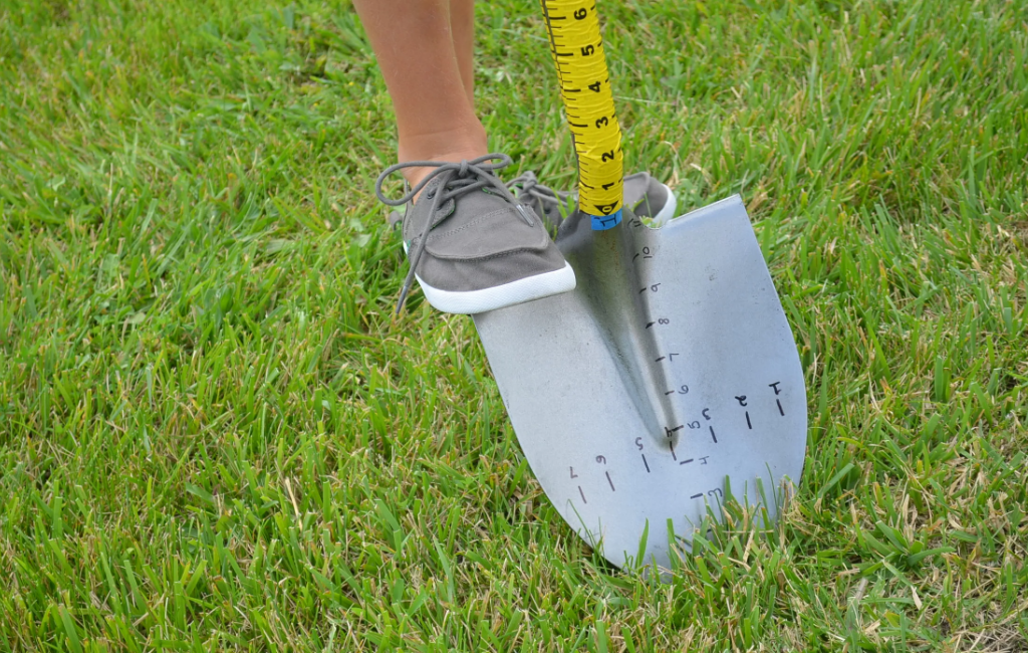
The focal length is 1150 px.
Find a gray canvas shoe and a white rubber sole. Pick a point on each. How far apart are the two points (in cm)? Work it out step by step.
Gray canvas shoe: pixel (474, 238), depth ≈ 84.8 cm
White rubber sole: pixel (501, 292), depth ≈ 81.8 cm
Gap across the image ≈ 4.5 cm
Depth gap = 84.8 − 81.8 = 3.0 cm
Straight-line distance = √(gap across the image² + depth gap²) = √(4.5² + 3.0²) = 5.4 cm
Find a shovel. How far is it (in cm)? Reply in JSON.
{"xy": [653, 381], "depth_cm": 84.1}
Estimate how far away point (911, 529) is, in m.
0.776
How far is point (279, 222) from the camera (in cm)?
111.2
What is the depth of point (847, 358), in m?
0.892
